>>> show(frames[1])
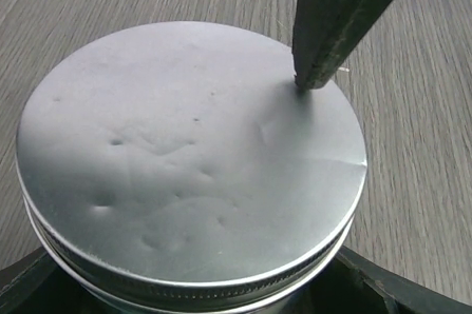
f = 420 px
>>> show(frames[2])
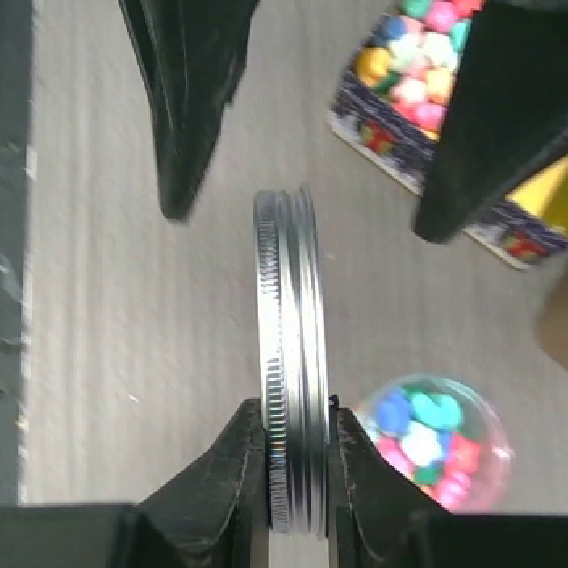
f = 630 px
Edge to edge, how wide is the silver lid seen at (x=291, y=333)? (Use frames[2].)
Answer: 1.2 cm.
